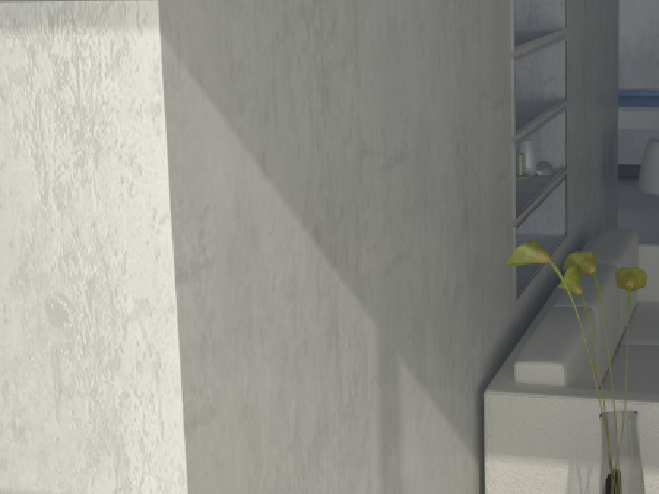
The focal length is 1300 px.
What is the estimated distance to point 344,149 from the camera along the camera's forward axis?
2376 mm

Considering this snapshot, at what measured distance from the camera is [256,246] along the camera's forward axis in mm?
2011

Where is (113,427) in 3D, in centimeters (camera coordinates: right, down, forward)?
(-30, 25, 184)

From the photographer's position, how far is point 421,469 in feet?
9.75

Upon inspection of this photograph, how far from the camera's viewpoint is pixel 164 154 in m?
1.72

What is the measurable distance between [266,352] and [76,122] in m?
0.52

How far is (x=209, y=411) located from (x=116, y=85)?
0.49 meters

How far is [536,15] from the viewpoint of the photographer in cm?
461

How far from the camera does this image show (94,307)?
1.81 metres

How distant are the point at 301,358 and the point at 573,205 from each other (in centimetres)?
288

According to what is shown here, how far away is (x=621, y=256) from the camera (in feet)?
14.9

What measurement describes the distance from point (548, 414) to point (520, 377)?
0.47ft

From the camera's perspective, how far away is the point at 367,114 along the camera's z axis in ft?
8.19

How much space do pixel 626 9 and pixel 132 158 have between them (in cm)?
824

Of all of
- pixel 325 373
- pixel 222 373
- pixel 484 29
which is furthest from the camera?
pixel 484 29

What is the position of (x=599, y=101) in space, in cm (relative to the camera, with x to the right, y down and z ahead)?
(116, -62, 547)

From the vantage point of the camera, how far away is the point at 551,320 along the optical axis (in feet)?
12.5

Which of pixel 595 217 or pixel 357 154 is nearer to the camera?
pixel 357 154

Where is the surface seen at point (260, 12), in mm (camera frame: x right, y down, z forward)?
(-105, -359, 1986)

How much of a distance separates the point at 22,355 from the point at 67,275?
5.7 inches

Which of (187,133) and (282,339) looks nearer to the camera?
(187,133)

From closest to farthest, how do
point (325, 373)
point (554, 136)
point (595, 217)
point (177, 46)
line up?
point (177, 46) → point (325, 373) → point (554, 136) → point (595, 217)
